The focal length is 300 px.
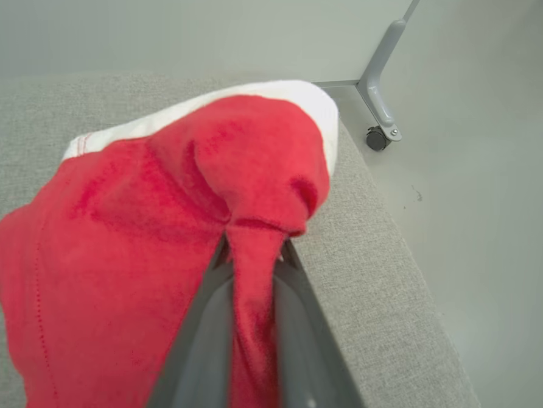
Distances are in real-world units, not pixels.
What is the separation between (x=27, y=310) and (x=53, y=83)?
21.6 cm

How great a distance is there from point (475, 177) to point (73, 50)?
0.92m

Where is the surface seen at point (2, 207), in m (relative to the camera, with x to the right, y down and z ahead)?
(-0.171, 0.002, 0.173)

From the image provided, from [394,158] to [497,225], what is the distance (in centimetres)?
25.7

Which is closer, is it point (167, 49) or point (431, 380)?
point (431, 380)

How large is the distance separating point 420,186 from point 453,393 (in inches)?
24.29

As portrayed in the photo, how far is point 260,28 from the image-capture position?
0.59 metres

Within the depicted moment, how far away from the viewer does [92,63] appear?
1.737 feet

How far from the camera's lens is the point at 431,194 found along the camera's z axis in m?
0.73

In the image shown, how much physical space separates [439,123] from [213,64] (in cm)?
61.4

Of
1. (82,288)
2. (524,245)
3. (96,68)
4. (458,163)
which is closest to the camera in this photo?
(82,288)

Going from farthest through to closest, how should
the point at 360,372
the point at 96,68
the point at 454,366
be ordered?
the point at 96,68, the point at 454,366, the point at 360,372

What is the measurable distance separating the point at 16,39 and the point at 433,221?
0.88m

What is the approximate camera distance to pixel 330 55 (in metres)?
0.71

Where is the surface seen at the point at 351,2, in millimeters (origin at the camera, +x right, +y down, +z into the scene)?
(162, -408, 611)

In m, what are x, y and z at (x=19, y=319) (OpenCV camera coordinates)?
(-0.108, 0.050, 0.118)

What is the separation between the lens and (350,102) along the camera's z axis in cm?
81.6

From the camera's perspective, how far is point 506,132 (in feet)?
2.78

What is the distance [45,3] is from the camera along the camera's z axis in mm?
425

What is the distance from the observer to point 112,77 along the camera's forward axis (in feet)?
0.86

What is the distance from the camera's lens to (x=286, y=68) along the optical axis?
697 mm

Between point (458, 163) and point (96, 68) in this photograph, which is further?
point (458, 163)
